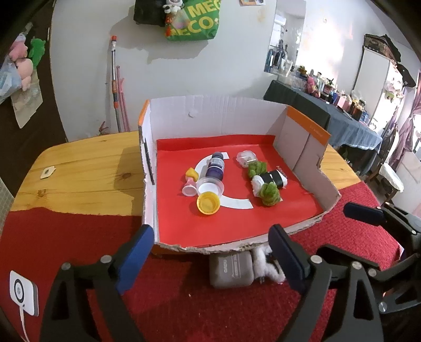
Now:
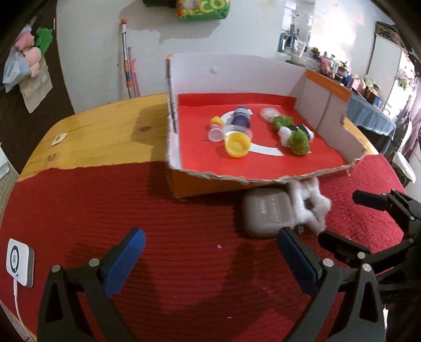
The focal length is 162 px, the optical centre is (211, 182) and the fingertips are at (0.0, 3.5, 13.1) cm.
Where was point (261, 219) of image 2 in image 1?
[223, 277]
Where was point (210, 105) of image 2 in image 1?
[188, 149]
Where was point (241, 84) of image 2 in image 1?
[219, 126]
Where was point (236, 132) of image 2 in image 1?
[207, 190]
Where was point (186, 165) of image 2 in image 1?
[160, 226]
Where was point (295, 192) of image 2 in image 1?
[257, 250]
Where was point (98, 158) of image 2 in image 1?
[85, 205]
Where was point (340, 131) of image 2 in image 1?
[316, 174]
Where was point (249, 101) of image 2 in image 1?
[226, 143]
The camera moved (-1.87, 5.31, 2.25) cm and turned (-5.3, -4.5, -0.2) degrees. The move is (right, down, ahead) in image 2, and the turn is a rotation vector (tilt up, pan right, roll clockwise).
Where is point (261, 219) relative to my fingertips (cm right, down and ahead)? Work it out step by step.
Match in image 1: (223, 277)
Lens distortion: too large to triangulate
Depth ~ 13.1 cm
Right of the camera ~ 4.3 cm
Down from the camera ~ 3.2 cm
From the fingertips = (right, down, depth) - fingertips = (4.3, 3.2, 13.1) - (0.0, 3.5, 13.1) = (4.3, -0.3, 0.0) cm
Between the fingers? maybe
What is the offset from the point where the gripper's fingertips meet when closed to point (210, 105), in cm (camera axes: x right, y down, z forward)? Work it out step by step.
Match in image 1: (188, 149)
Lens distortion: too large to triangulate
Depth ~ 28.4 cm
Right of the camera ~ 0.0 cm
Down from the camera ~ -14.8 cm
From the fingertips = (right, down, depth) - fingertips = (0.0, -14.8, 28.4) - (0.0, 3.5, 13.1) = (0.0, -18.3, 15.3) cm
Between the fingers? no
